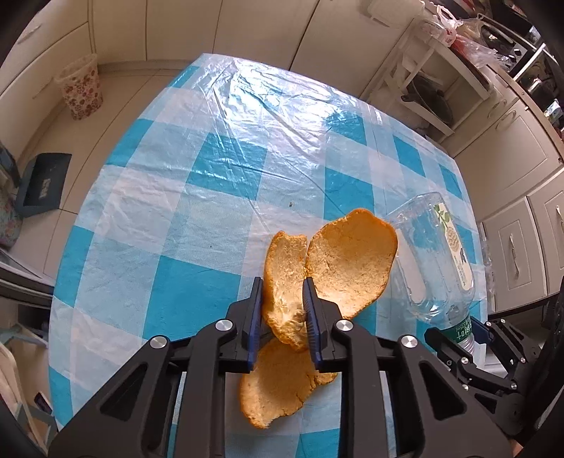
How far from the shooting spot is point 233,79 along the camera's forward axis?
207 mm

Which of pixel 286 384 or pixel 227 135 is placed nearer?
pixel 286 384

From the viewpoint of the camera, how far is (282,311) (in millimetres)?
103

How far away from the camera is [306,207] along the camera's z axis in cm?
16.9

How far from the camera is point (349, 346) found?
0.06 metres

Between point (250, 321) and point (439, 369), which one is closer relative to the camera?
point (439, 369)

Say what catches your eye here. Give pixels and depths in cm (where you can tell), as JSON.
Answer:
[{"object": "flowered waste bin", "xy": [82, 88]}, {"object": "orange peel", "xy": [338, 261], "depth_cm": 13.3}, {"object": "table", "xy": [219, 169], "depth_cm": 15.9}]

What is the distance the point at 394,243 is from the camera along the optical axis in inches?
5.21

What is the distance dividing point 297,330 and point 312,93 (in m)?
0.27

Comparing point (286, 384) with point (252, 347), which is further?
point (286, 384)

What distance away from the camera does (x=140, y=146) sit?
0.14 meters

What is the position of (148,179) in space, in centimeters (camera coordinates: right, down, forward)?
(-9.9, -3.7, 13.8)

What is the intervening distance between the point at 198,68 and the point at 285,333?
0.29m

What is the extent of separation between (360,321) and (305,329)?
0.07 meters

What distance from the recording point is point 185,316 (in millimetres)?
115

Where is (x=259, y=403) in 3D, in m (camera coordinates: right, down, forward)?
(-0.011, 0.089, 0.084)

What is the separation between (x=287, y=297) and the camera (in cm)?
11.0

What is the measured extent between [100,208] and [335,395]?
0.22 m
